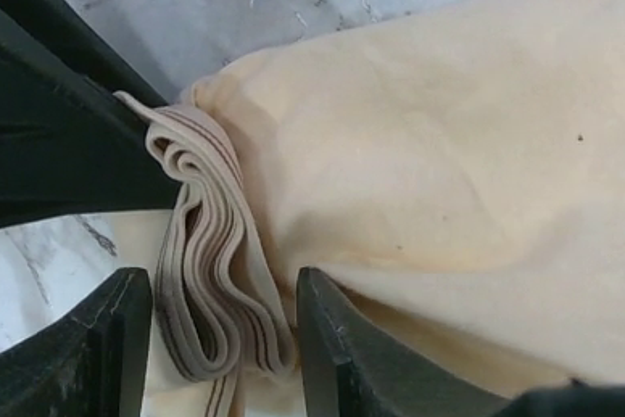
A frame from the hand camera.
Gripper needs to go left or right to reach the cloth @ column 517, row 171? right
